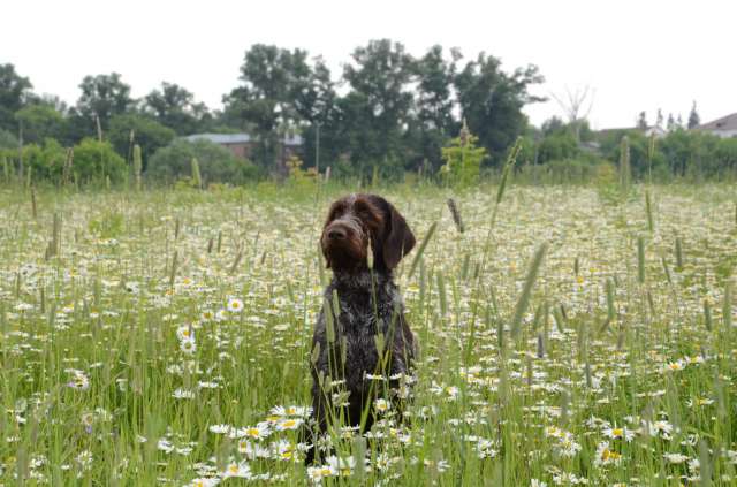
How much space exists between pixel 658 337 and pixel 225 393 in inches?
107

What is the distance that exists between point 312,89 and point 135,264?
165 ft

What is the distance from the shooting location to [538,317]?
2.41 metres

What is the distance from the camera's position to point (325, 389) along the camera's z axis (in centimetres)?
223

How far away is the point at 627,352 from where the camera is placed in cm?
431

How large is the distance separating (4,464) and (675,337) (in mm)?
3975

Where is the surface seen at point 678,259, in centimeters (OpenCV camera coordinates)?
(134, 7, 296)

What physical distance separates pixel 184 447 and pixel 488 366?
1.92m

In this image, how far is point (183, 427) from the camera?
3375 mm

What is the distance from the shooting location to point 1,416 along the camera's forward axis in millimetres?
2539

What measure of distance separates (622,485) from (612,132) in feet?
247

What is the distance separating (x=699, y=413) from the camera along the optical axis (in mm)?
3252

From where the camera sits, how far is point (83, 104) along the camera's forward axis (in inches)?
2911

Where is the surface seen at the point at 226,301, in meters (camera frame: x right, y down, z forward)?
(-1.04, 0.42, 5.01)

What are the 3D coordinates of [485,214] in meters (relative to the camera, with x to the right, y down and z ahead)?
(2.17, -0.53, 12.69)

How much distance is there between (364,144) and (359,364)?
153ft

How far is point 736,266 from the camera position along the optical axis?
24.6ft

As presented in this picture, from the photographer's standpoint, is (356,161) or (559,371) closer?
(559,371)

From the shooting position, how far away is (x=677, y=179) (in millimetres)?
19781

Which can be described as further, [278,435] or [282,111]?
[282,111]

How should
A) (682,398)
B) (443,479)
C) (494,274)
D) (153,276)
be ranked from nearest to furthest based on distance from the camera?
(443,479)
(682,398)
(153,276)
(494,274)

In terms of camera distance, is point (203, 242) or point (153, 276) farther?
point (203, 242)

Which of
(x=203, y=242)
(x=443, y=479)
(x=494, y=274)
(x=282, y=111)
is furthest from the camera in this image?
(x=282, y=111)
